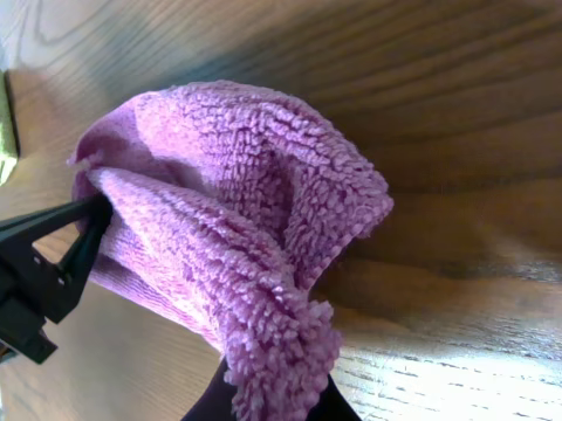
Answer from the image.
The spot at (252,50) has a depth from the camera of 0.164 metres.
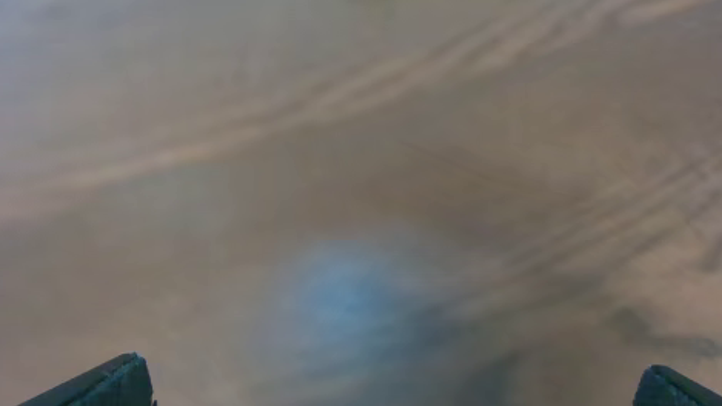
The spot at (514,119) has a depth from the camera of 0.294 metres.
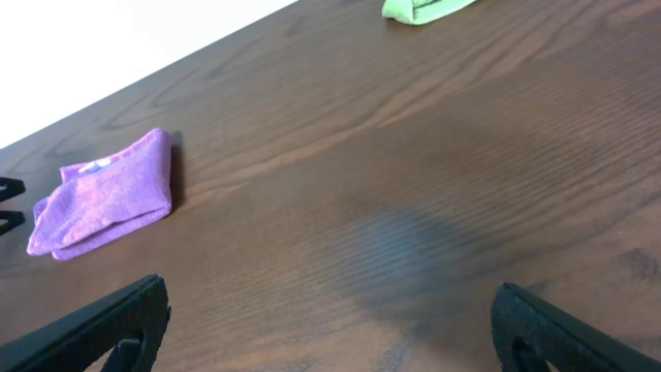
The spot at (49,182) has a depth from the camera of 0.491 metres.
